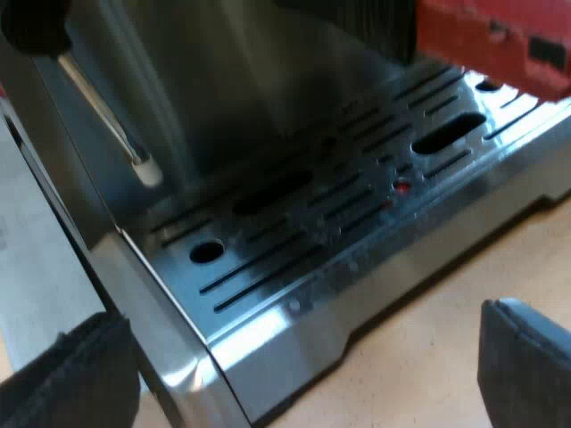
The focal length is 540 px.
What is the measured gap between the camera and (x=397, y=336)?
30.1 cm

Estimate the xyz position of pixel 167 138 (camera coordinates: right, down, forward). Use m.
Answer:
(-0.072, -0.051, 0.312)

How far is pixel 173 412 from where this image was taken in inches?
9.87

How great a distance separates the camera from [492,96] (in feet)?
1.185

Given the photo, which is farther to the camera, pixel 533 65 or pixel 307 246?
pixel 307 246

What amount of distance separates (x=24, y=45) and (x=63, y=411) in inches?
8.19

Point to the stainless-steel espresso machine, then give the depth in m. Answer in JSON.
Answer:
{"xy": [223, 89], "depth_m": 0.317}

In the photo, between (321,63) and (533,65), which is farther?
(321,63)

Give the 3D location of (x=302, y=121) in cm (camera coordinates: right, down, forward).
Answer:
(0.6, -7.1, 36.5)

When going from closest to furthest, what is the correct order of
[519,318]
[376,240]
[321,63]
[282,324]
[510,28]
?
[519,318], [510,28], [282,324], [376,240], [321,63]

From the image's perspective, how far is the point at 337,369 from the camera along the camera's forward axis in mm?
292

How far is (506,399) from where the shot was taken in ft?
0.350

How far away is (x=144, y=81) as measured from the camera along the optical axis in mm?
288

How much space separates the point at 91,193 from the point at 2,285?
76 mm

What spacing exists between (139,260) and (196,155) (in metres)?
0.074

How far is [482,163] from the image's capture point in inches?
12.32

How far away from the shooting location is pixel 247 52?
31.3 centimetres

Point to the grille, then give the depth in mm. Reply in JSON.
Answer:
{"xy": [295, 259], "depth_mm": 281}

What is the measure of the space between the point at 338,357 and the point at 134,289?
0.370 ft

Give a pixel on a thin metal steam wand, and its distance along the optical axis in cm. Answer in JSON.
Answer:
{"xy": [103, 111], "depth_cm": 27.9}
